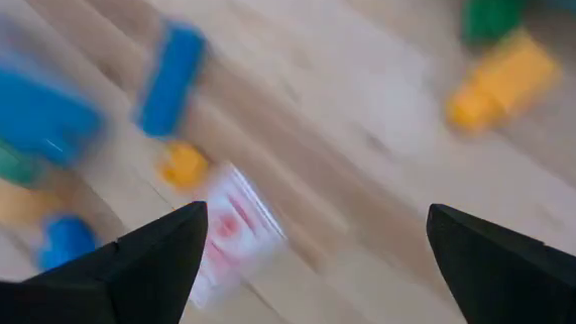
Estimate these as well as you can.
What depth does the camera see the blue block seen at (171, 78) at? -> roughly 11.1 in
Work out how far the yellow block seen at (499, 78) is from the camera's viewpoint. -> roughly 7.7 in
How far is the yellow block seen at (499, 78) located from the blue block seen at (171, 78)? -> roughly 9.6 in
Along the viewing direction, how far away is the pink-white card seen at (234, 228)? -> roughly 9.7 in
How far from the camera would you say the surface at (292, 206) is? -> roughly 10.0 in
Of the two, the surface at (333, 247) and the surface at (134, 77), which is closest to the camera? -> the surface at (333, 247)
